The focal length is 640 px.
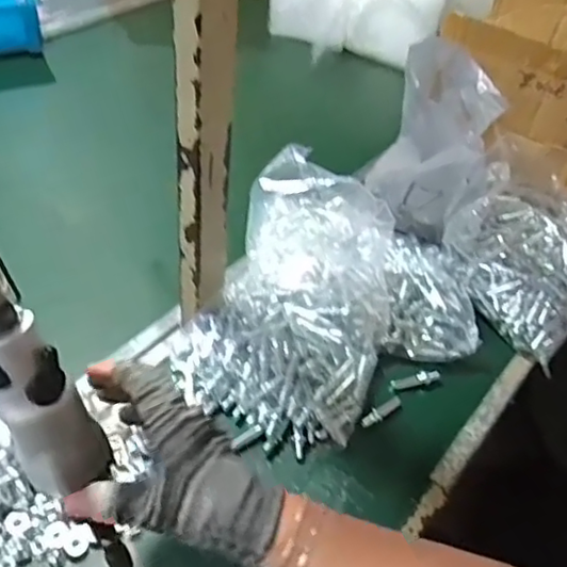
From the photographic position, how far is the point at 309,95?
1148mm

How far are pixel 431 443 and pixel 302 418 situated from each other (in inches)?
5.00

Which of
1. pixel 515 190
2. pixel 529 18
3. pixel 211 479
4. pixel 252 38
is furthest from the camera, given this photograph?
pixel 252 38

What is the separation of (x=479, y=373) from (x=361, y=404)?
0.478 ft

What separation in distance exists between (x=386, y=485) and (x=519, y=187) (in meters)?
0.396

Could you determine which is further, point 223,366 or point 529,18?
point 529,18

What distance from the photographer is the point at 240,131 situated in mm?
1219

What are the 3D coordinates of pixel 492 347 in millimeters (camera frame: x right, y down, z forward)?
(228, 70, 703)

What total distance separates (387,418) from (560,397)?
0.650 meters

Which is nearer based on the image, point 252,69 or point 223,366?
point 223,366

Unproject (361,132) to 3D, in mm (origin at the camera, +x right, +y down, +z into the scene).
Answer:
(133, -256, 1082)

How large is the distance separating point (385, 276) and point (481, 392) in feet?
0.514

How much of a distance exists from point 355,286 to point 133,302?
0.881ft

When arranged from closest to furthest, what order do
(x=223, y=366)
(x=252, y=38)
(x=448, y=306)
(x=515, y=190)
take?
(x=223, y=366), (x=448, y=306), (x=515, y=190), (x=252, y=38)

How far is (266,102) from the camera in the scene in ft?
3.944

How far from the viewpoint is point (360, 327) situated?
0.650m

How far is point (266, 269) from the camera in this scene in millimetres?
689

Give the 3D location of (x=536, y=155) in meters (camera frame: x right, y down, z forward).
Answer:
(0.292, -0.148, 0.734)

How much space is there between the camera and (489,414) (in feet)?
2.099

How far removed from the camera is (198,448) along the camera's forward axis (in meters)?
0.414

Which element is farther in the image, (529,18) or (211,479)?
(529,18)

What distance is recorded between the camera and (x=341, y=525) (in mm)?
431

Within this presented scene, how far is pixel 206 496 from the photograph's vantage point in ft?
1.302
